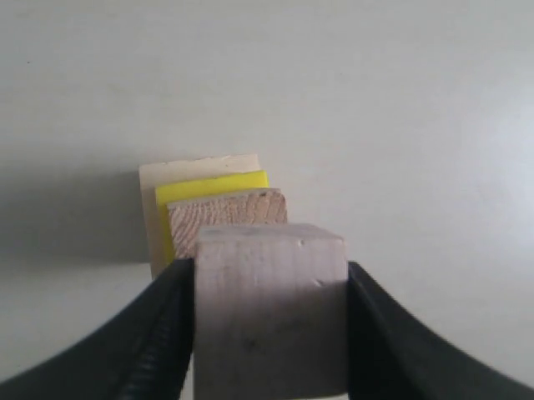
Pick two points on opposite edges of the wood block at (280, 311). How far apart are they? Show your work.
Actual size: about 3.7 cm
Edge pixels: (195, 311), (345, 312)
Size in the image = sqrt((345 - 195)^2 + (312 - 311)^2) = 150 px
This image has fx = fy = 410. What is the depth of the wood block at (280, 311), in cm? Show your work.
Depth = focal length * actual size / size in the image = 410 * 3.7 / 150 = 10.1 cm
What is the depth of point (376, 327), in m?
0.083
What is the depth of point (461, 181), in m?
0.411
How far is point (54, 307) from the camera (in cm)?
32.5
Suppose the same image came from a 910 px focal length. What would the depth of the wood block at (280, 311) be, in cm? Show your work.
Depth = focal length * actual size / size in the image = 910 * 3.7 / 150 = 22.4 cm
